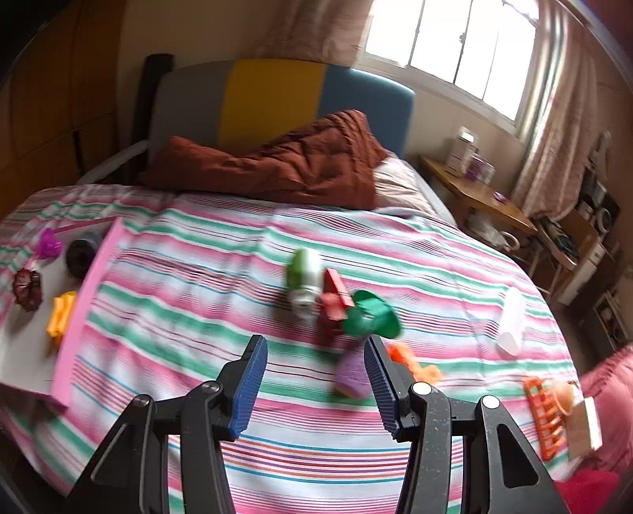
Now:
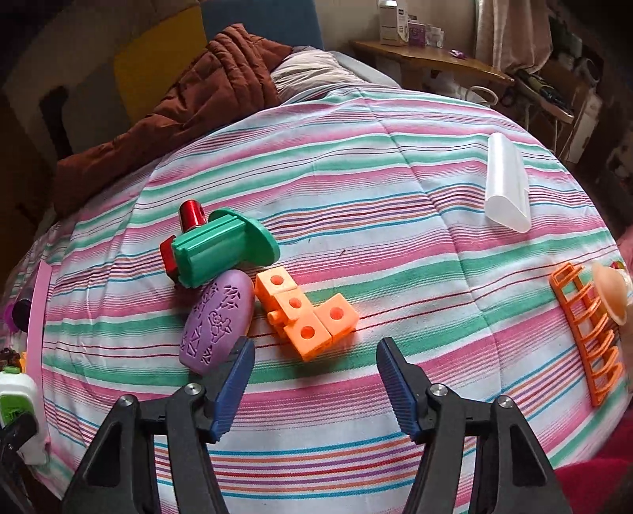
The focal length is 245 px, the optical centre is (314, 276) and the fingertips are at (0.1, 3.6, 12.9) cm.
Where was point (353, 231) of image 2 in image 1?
[431, 333]
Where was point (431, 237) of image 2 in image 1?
[468, 347]
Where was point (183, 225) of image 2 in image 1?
[326, 285]
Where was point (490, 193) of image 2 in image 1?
[501, 329]
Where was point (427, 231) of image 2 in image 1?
[467, 343]
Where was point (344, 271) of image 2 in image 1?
[425, 354]
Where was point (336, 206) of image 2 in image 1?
[422, 314]
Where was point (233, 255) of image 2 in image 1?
[375, 325]
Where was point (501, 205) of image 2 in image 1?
[506, 337]
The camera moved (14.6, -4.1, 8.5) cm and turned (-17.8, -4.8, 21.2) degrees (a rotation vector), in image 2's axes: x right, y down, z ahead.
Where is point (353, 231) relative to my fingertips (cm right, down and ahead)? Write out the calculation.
Match in image 1: (431, 333)
Lens distortion: too large to triangulate
Estimated depth ≈ 18.9 cm
Right of the camera = (x − centre x) × depth ÷ focal length = (353 − 314) × 18.9 ÷ 245 = 3.0 cm
Down from the camera = (y − centre y) × depth ÷ focal length = (231 − 276) × 18.9 ÷ 245 = -3.5 cm
Offset = (right, down, depth) − fingertips = (3.0, -3.5, 18.9) − (0.1, 3.6, 12.9) = (2.9, -7.1, 6.0) cm
Between the fingers? no
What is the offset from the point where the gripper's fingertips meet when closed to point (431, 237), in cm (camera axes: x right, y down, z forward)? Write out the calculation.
Match in image 1: (468, 347)
Lens distortion: too large to triangulate
Estimated depth ≈ 17.5 cm
Right of the camera ≈ 9.1 cm
Down from the camera ≈ -3.1 cm
Offset = (right, down, depth) − fingertips = (9.1, -3.1, 17.5) − (0.1, 3.6, 12.9) = (9.0, -6.7, 4.6) cm
Between the fingers? no
